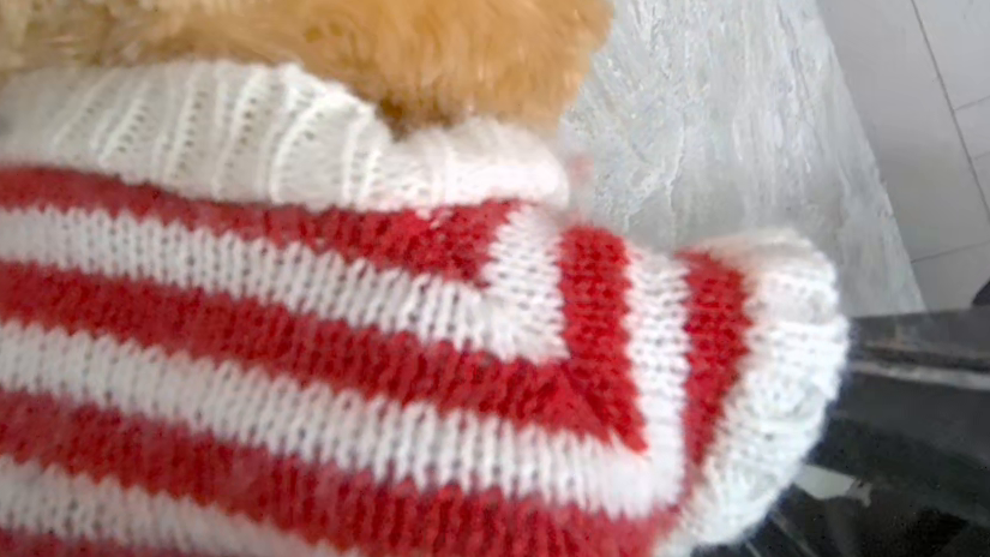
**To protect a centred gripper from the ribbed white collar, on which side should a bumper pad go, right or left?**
Left

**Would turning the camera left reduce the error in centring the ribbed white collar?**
Yes

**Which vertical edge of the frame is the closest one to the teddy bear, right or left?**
Left

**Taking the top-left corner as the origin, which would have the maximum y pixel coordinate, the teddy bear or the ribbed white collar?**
The teddy bear

